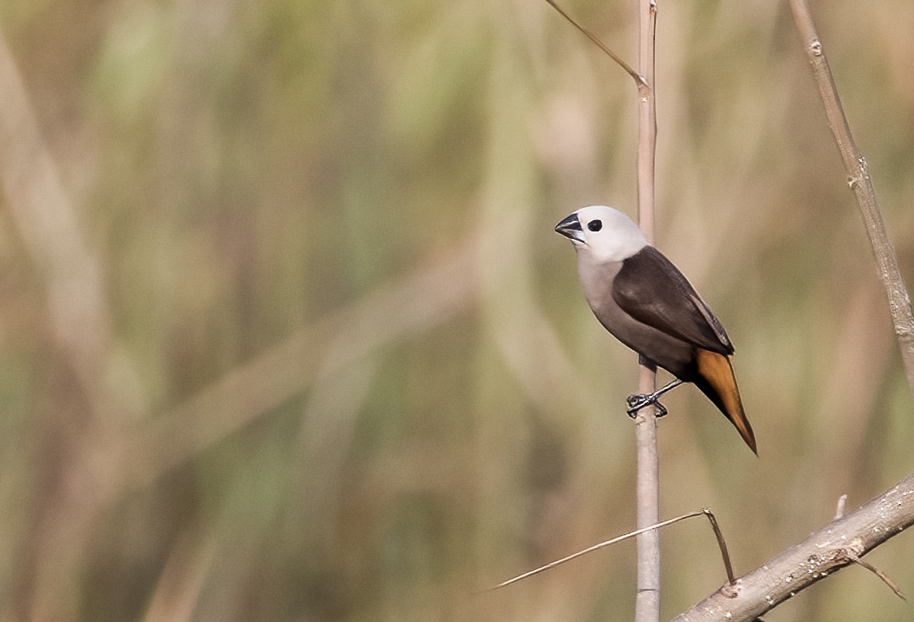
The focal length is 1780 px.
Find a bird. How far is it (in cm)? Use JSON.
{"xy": [653, 310], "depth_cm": 65.6}
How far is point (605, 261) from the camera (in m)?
0.686
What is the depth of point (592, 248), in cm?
69.0
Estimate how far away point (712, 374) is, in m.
0.655
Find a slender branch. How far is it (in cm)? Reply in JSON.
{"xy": [631, 535], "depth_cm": 60.7}
